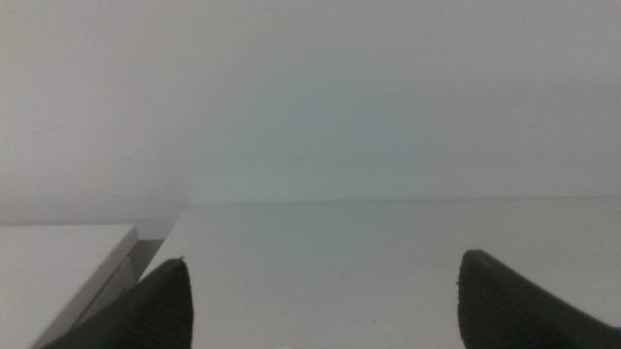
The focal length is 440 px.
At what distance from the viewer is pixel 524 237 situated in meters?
0.56

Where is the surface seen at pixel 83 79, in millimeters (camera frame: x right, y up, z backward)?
(-302, 127, -591)

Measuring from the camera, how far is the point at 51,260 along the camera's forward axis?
52.8 cm

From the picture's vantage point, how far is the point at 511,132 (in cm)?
62.2

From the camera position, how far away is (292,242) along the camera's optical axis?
0.55m

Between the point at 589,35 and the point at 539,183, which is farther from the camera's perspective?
the point at 539,183

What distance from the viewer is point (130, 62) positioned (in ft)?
1.91

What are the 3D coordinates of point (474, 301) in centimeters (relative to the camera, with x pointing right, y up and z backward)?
(4.1, -3.1, -10.9)

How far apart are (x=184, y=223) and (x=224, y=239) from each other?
0.268ft

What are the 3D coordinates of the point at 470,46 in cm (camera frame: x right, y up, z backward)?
(20.9, 16.9, -57.7)

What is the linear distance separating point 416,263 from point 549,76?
0.32 m

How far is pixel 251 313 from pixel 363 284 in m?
0.12

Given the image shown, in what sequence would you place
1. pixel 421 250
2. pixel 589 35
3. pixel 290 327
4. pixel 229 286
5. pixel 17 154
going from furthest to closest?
1. pixel 17 154
2. pixel 589 35
3. pixel 421 250
4. pixel 229 286
5. pixel 290 327

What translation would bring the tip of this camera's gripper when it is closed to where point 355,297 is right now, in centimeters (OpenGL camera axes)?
(4.2, -9.3, -32.6)

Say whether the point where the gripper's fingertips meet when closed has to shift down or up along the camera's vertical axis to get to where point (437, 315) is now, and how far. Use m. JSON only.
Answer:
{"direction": "down", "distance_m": 0.103}

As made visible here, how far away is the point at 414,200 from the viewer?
2.169 ft

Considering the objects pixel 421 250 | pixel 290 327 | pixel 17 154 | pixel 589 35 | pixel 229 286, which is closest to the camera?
pixel 290 327

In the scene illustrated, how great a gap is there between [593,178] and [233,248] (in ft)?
1.74

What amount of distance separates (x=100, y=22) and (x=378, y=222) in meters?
0.45

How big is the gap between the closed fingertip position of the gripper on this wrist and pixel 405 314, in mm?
329

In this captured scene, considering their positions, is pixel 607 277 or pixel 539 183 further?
pixel 539 183

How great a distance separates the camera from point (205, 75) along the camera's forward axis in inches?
23.25

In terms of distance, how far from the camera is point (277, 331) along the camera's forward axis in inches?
15.82

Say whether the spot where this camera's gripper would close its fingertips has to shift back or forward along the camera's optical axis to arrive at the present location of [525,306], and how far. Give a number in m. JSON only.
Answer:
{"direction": "back", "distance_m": 0.032}

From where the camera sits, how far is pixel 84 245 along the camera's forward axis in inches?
22.18

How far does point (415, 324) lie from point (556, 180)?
1.256 ft
